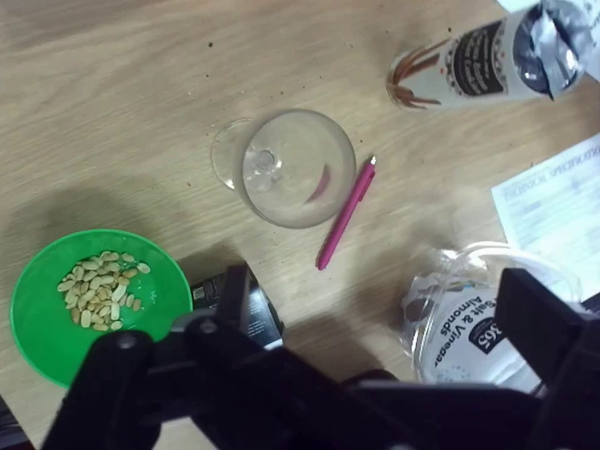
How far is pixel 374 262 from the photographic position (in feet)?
1.83

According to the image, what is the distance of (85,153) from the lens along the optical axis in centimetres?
43.8

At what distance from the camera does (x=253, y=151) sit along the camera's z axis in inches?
10.91

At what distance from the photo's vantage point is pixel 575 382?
0.09 metres

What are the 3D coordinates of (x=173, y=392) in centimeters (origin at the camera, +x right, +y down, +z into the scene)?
(-3.1, 4.1, 11.2)

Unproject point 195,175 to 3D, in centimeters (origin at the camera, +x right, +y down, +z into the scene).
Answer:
(-10.7, -5.1, 47.0)

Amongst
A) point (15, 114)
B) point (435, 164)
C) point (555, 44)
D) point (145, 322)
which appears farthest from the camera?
point (435, 164)

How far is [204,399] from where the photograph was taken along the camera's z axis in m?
0.12

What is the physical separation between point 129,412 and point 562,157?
2.097 feet

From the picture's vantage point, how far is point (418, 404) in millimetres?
91

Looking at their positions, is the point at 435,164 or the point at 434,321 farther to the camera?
the point at 435,164

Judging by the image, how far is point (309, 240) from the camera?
0.53 m

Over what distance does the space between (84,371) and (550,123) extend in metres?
0.62

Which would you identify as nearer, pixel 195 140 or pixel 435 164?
pixel 195 140

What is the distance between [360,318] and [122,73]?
380 mm

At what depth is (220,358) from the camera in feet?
0.33

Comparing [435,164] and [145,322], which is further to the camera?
[435,164]

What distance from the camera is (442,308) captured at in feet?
1.70

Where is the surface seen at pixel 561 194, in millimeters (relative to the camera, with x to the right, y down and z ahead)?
(343, -41, 609)

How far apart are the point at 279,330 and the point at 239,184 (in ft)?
0.76

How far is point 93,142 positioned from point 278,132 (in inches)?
9.61

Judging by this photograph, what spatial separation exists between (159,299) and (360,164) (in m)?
0.26

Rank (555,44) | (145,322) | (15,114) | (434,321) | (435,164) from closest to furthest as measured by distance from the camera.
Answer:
1. (555,44)
2. (15,114)
3. (145,322)
4. (434,321)
5. (435,164)
